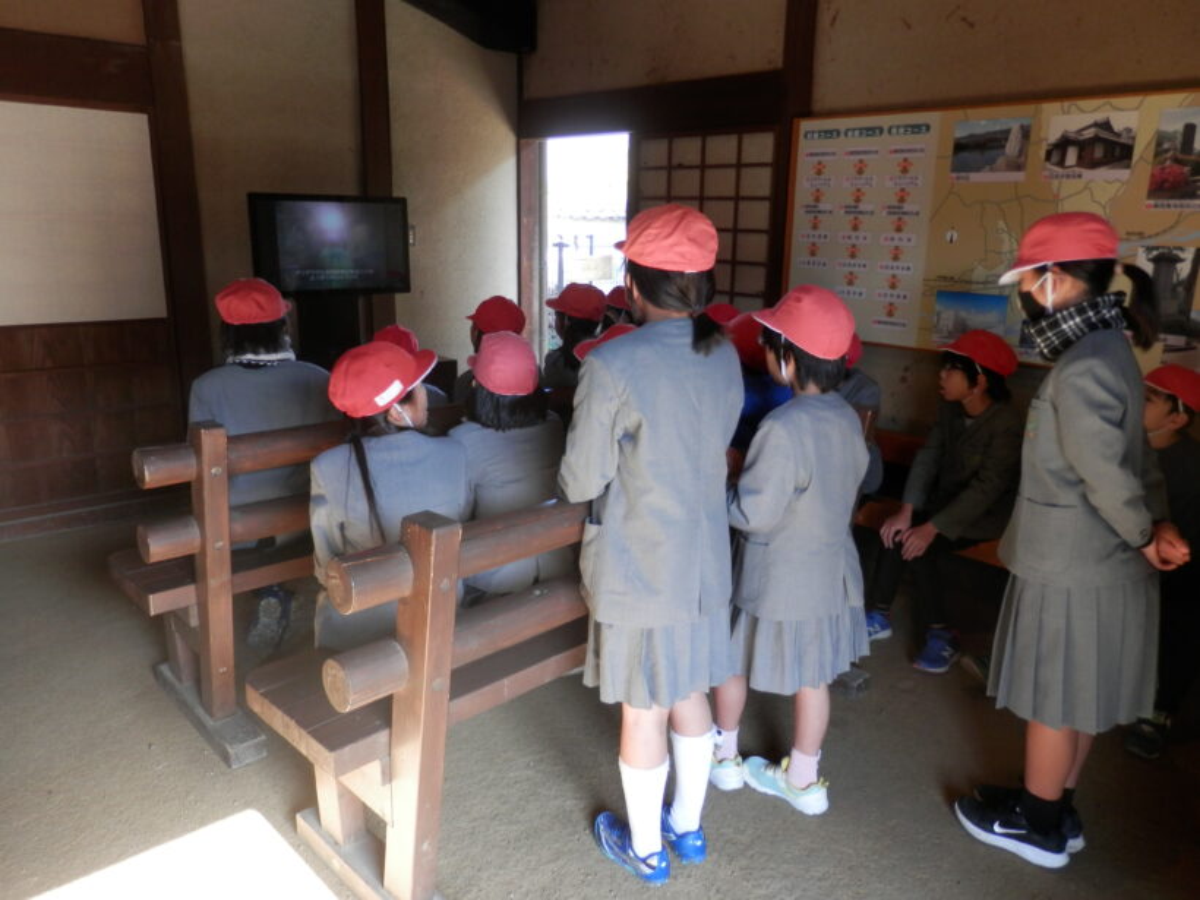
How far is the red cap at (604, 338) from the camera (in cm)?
223.0
